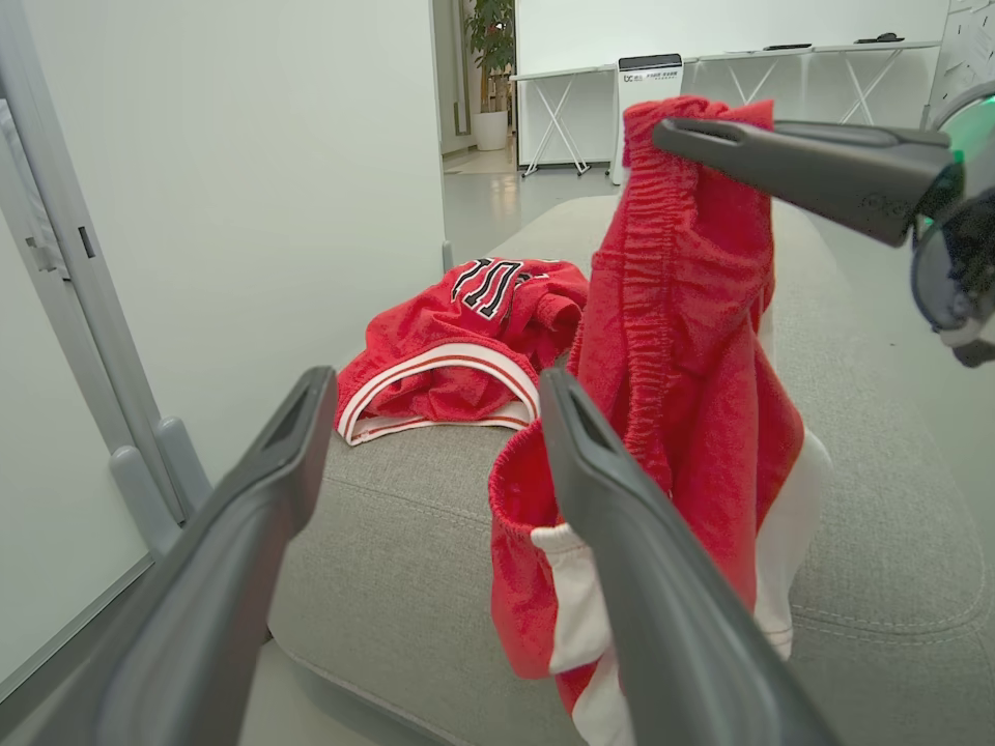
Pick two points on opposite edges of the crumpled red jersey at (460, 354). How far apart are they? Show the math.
Physical size ≈ 13.1 cm
Edge pixels: (453, 269), (467, 423)
Size in the image = √((467 − 453)² + (423 − 269)²) = 155 px
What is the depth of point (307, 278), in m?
0.902
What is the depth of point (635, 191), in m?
0.177
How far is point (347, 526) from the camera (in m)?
0.383
